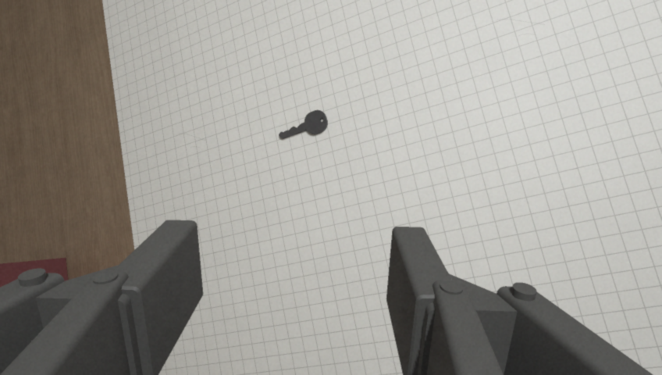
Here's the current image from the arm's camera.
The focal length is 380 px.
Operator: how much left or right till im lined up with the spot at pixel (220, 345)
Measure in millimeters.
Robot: Left 109mm.
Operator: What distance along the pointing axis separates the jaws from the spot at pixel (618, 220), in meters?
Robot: 0.178m.
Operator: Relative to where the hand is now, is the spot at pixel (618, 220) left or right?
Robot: Right.
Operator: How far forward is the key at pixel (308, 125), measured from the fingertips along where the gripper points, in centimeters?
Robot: 29.0cm.
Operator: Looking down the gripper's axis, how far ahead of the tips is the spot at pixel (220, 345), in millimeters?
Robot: 232mm.
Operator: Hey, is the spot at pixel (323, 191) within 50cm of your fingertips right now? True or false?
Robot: True.
